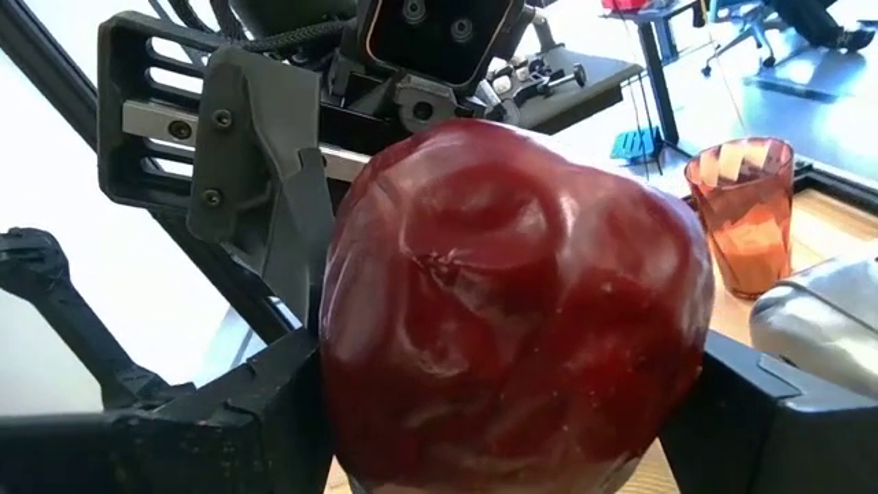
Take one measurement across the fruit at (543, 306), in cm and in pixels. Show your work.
Real span: about 6.6 cm
Opposite edges: (321, 306), (711, 306)
Span in the image = 711 - 321 = 390 px
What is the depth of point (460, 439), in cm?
6.9
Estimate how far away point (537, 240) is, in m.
0.07
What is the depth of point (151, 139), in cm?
13.6
